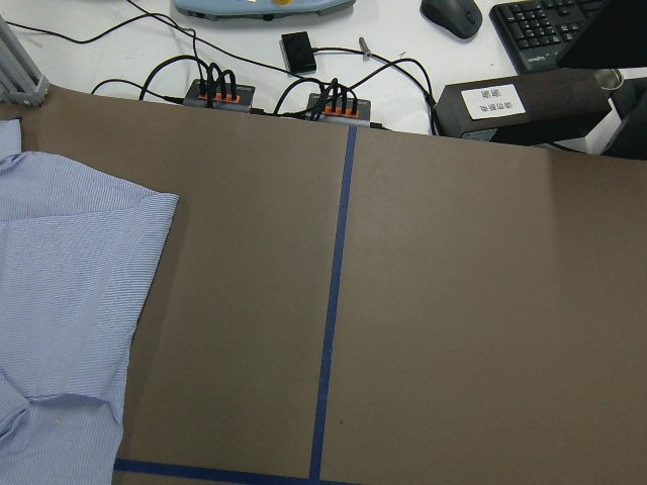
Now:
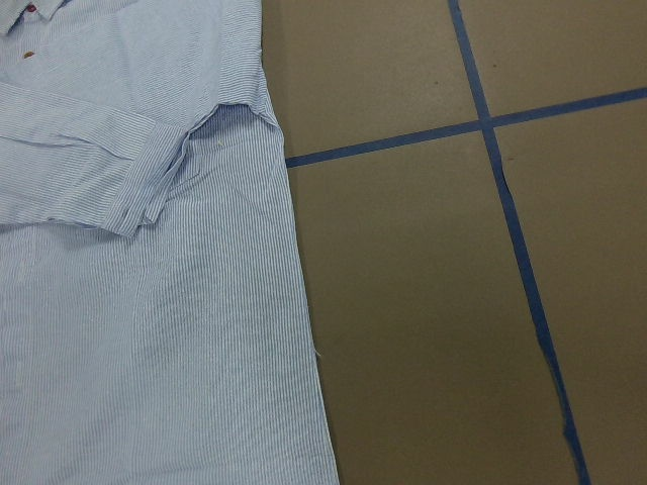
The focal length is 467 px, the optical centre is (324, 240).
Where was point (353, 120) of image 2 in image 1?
[195, 439]
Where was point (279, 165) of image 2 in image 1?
[107, 466]
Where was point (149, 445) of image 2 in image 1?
out of view
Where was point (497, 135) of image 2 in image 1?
out of view
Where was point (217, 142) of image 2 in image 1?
[56, 420]
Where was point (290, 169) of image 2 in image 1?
[117, 475]
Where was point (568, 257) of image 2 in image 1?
out of view
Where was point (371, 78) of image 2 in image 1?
[228, 395]
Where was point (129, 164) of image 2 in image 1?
out of view
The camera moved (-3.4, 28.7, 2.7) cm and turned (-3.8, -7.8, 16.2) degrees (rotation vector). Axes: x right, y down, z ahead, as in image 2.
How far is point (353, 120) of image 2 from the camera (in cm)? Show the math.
Match in image 1: (195, 439)
Lens distortion: small
Without the rotation = (195, 439) rotated by (3.8, 7.8, -16.2) degrees = (316, 418)
Shift in y = 418 − 120 = 298 px
Pixels from centre = 418 − 240 = 178 px
Depth = (focal length × move down − pixels from centre × move ahead) / shift = (467 × 28.7 − 178 × 2.7) / 298 = (13402.9 − 480.6) / 298 = 12922.3 / 298 = 43.4 cm
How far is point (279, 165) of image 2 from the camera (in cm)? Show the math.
Match in image 1: (107, 466)
Lens distortion: small
Without the rotation = (107, 466) rotated by (3.8, 7.8, -16.2) degrees = (246, 460)
Shift in y = 460 − 165 = 295 px
Pixels from centre = 460 − 240 = 220 px
Depth = (focal length × move down − pixels from centre × move ahead) / shift = (467 × 28.7 − 220 × 2.7) / 295 = (13402.9 − 594) / 295 = 12808.9 / 295 = 43.4 cm
